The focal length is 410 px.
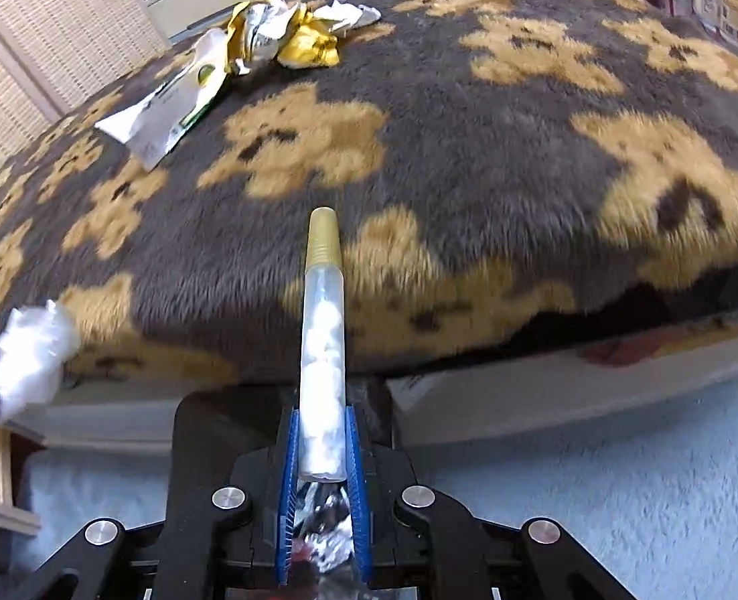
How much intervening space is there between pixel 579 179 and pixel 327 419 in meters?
0.135

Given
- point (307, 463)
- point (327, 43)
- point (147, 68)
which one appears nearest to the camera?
point (307, 463)

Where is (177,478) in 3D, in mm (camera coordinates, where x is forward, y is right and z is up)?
(294, -157, -149)

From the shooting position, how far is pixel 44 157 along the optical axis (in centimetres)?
43.3

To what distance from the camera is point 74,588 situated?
0.044 m

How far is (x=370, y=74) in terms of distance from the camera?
0.797 ft

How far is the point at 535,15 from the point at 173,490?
488 millimetres

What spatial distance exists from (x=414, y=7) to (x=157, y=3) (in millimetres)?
1507

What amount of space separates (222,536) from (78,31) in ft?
3.757

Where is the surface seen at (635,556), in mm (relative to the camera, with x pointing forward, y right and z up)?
(342, 330, -292)

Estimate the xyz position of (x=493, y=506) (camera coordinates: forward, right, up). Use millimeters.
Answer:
(430, 155, -241)

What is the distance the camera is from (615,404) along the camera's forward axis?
17.09 inches

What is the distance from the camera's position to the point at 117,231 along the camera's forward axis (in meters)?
0.229

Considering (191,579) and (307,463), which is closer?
(191,579)

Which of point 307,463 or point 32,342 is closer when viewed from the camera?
point 307,463

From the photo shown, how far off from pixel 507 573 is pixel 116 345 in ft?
0.739

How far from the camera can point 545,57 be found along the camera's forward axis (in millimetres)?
209

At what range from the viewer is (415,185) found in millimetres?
172

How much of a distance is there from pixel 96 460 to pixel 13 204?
0.478 m

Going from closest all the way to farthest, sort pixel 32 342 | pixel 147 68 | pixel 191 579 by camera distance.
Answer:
pixel 191 579
pixel 32 342
pixel 147 68

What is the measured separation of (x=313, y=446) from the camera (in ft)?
0.358

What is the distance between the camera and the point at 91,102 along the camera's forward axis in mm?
514

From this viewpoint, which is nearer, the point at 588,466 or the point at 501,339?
the point at 501,339
